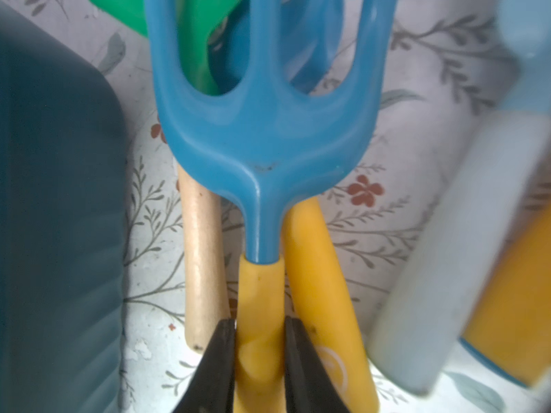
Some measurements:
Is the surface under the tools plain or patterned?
Patterned, with flowers and leaves
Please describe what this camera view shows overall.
A blue fork-like tool is in the centre, with dark gripper fingers near its lower end. Other tools with wooden, yellow and whitish handles lie around it on a light surface. There is a dark teal object along the left edge and something green near the top.
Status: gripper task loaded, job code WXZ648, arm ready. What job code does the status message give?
WXZ648
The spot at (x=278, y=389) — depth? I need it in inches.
3.2
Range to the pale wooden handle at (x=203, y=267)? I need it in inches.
3.9
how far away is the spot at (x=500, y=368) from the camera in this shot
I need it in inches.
3.4
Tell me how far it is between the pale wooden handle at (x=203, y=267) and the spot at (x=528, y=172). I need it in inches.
5.0
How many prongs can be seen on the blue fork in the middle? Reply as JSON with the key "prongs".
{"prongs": 3}
